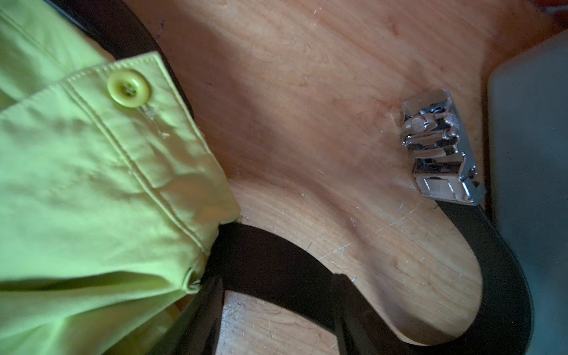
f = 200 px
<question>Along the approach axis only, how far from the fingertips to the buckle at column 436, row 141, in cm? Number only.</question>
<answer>8.6</answer>
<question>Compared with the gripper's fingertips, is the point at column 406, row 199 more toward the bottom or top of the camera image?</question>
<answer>top</answer>
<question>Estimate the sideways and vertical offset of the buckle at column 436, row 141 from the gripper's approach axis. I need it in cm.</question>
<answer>12.1 to the right; 4.1 up</answer>
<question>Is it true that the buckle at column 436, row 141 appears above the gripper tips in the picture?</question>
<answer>yes</answer>
